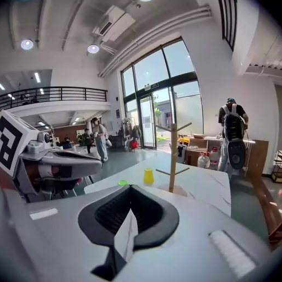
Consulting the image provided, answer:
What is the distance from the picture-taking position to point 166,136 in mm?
3329

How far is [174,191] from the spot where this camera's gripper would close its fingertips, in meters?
0.398

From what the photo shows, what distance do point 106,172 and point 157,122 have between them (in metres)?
2.658

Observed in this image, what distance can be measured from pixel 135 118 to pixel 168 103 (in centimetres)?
165.5

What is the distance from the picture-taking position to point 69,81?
9.421ft

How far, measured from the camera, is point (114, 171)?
215.8cm

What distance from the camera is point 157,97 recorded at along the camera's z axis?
3.178 meters

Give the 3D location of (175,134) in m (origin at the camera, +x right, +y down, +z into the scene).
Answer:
(0.137, -0.025, 0.320)

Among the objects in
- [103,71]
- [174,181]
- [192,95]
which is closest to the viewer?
[174,181]

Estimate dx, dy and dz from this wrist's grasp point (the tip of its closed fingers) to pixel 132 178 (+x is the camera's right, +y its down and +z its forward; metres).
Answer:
(-0.036, 0.207, 0.444)

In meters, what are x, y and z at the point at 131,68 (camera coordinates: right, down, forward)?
(-0.396, -3.752, 3.534)

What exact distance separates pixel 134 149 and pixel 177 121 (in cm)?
222.1

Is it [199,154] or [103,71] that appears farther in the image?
[103,71]

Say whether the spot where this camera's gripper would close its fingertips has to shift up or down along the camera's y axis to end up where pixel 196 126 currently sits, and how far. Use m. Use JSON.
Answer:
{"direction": "up", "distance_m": 0.514}

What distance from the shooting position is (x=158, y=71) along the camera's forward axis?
2.806 m

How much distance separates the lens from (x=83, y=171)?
0.346 ft

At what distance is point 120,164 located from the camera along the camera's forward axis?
101.81 inches

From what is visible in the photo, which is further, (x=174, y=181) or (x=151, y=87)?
(x=151, y=87)

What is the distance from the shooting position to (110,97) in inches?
175.18

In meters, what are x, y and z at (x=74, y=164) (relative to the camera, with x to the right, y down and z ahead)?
(-0.095, 0.034, 0.095)

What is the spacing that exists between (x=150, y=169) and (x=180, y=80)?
321.5 cm

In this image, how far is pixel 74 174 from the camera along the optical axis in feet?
0.309

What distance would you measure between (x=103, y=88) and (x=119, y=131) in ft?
9.847

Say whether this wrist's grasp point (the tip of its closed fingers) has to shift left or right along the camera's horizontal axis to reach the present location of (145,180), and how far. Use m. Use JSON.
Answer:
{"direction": "right", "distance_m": 0.050}

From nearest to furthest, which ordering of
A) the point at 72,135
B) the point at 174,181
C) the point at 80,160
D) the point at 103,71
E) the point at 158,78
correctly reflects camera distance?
the point at 80,160
the point at 174,181
the point at 158,78
the point at 103,71
the point at 72,135

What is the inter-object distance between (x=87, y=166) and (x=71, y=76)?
5.698 meters

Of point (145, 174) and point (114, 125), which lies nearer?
point (145, 174)
